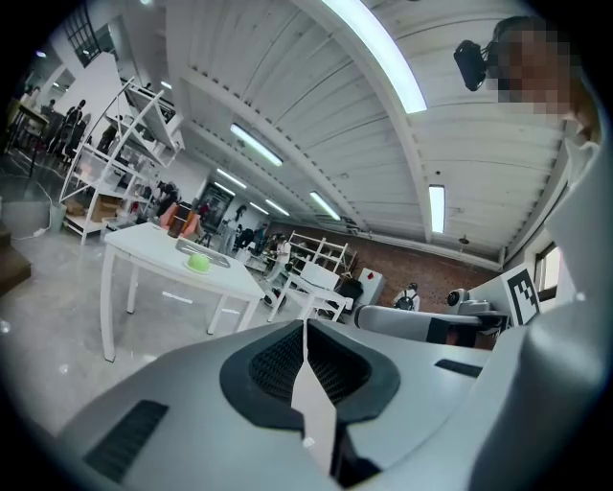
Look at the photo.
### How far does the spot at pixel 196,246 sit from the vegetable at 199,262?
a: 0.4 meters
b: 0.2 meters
a

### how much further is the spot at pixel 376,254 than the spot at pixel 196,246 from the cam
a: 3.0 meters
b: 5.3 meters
a

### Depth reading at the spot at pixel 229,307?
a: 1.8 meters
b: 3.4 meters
a

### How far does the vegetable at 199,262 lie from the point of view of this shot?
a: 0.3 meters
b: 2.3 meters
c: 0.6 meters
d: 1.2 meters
c

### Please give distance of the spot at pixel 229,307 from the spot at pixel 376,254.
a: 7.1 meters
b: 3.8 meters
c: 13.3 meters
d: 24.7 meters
b

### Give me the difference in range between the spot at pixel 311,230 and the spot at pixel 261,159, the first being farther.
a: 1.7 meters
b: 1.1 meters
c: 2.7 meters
c

